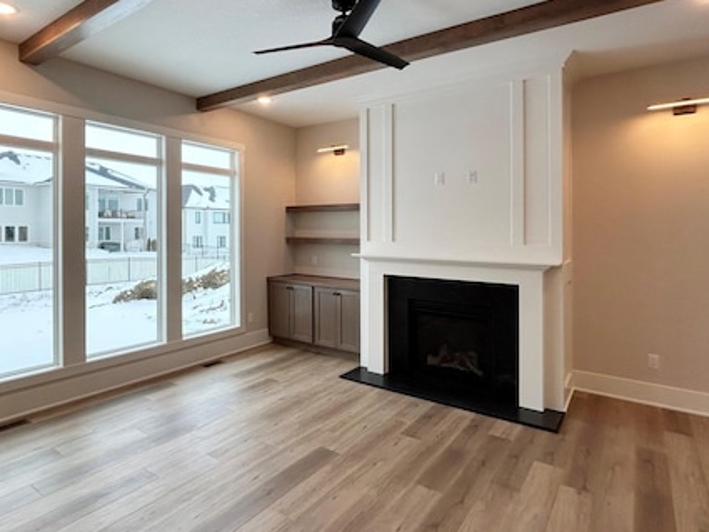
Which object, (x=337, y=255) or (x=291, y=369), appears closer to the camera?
(x=291, y=369)

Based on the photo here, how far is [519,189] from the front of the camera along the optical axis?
13.0ft

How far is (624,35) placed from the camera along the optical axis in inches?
135

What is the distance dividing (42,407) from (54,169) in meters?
2.02

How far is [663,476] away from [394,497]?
1.69 m

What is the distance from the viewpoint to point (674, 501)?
9.24 ft

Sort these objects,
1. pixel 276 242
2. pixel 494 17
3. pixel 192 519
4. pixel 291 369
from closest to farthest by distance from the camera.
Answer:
pixel 192 519
pixel 494 17
pixel 291 369
pixel 276 242

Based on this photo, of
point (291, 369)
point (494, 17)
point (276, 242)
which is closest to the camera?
point (494, 17)

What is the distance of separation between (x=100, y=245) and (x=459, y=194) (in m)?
3.39

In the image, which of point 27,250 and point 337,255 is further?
point 337,255

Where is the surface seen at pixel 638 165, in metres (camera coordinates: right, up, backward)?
(2.45, 0.91, -4.22)

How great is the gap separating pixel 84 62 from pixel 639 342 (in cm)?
552

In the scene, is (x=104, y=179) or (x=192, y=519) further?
(x=104, y=179)

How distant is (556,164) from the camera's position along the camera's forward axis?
3801 mm

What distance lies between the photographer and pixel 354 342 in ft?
17.2

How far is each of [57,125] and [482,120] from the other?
375cm

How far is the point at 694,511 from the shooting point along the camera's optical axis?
273cm

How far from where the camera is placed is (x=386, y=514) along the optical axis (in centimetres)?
251

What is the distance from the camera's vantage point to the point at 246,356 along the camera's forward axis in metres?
5.27

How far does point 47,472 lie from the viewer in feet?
8.62

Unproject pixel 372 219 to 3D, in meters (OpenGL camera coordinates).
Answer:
(0.15, 0.51, -4.73)

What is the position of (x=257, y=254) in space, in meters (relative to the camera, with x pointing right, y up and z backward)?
(-1.28, 0.17, -5.62)

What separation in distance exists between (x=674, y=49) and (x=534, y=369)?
2.76m
